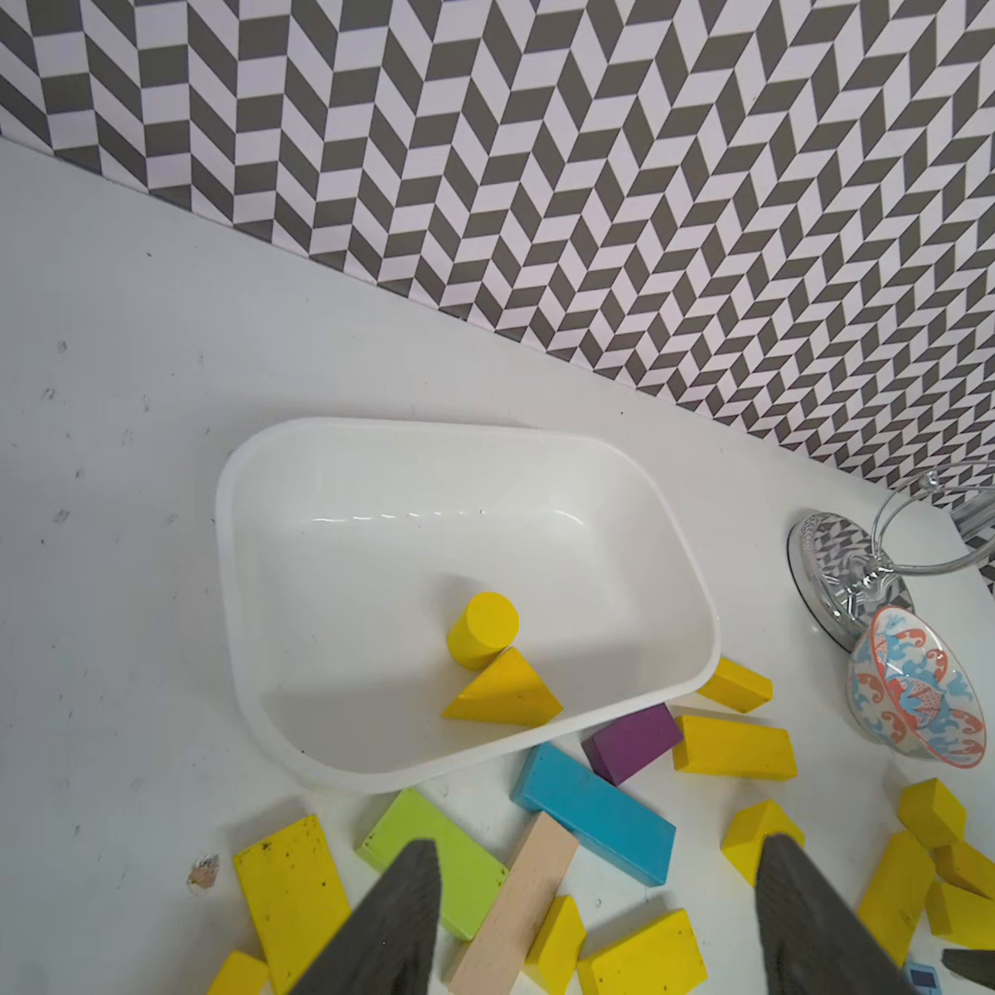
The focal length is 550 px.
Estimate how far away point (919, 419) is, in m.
0.66
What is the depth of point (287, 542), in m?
0.29
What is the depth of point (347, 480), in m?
0.30
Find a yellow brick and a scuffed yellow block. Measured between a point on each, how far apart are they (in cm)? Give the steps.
Yellow brick: at (742, 834), depth ~ 33.3 cm
Scuffed yellow block: at (736, 686), depth ~ 38.2 cm
Offset across the image ~ 7.1 cm
Depth offset = 38.2 - 33.3 = 4.9 cm
Total distance = sqrt(offset across the image**2 + depth offset**2) = sqrt(7.1**2 + 4.9**2) = 8.6 cm
